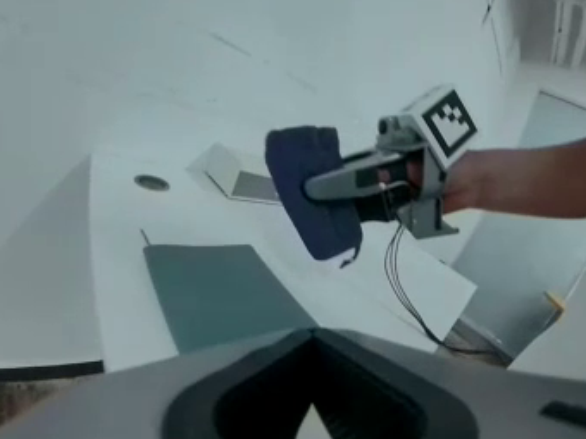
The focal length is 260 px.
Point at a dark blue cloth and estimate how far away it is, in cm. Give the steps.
Location: (297, 152)
Endpoints: (296, 128), (329, 257)
Size in the image = √((329 − 296)² + (257 − 128)²) = 133 px
Real size ≈ 13.5 cm
Distance from the camera = focal length × real size ÷ size in the image = 260 × 13.5 ÷ 133 = 26.4 cm
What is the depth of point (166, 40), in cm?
43.9
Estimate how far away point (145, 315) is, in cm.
20.1
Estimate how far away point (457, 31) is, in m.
1.156
